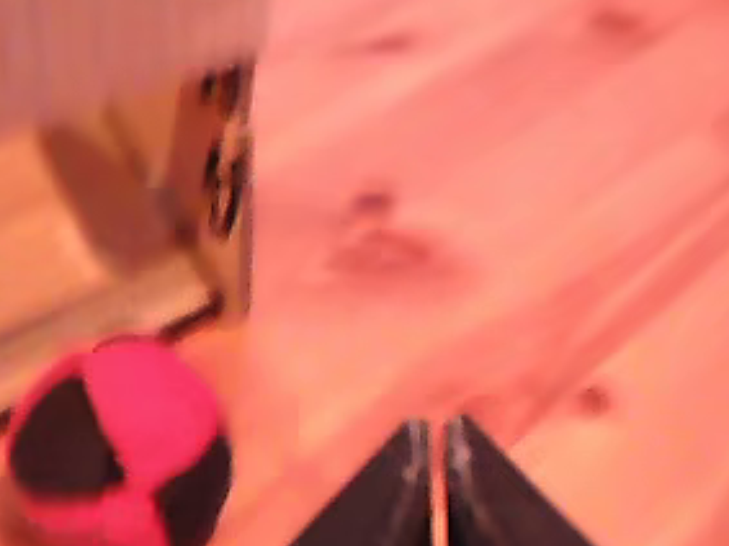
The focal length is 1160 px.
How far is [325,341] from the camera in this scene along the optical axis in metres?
0.365

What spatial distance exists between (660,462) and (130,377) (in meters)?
0.156

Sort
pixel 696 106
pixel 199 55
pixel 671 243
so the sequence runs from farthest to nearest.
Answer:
pixel 696 106 > pixel 671 243 > pixel 199 55

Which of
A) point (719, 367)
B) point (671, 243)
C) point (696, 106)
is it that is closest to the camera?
point (719, 367)

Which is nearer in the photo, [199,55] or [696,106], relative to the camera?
[199,55]

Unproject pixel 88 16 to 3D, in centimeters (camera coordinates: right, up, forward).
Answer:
(-6.1, 5.7, 25.5)

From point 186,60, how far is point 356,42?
8.35 inches

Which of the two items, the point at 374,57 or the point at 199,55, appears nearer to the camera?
the point at 199,55

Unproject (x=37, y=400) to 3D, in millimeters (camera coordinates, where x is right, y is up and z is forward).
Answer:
(-81, -31, 294)

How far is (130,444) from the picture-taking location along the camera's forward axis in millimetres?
283

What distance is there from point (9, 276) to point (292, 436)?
0.093 metres

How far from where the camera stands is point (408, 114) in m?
0.454

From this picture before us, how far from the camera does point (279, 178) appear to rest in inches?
16.48

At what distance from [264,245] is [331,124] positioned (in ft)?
0.239

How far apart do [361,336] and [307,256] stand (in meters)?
0.039

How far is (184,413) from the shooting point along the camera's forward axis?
11.39 inches

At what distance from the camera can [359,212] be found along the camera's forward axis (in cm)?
41.0

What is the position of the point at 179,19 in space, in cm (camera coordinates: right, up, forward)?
(-4.4, 6.0, 27.3)

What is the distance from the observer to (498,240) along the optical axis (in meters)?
0.405

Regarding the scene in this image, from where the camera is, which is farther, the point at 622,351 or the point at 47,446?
the point at 622,351

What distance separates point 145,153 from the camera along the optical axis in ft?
1.179

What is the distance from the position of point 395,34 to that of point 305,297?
0.163m

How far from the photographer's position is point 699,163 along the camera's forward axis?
1.466ft
